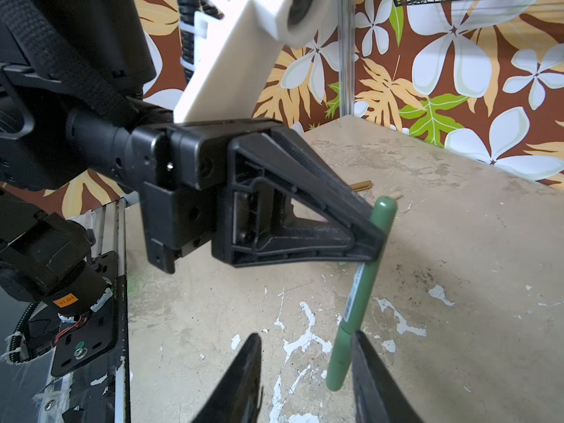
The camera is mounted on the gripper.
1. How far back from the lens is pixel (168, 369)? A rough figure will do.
Roughly 31cm from the viewpoint.
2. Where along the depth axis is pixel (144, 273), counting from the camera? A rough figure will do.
That's 44cm.
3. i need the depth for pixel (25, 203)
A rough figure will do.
That's 31cm.
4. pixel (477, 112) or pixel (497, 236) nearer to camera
I'd say pixel (497, 236).
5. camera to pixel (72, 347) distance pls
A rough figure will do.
Estimated at 35cm.
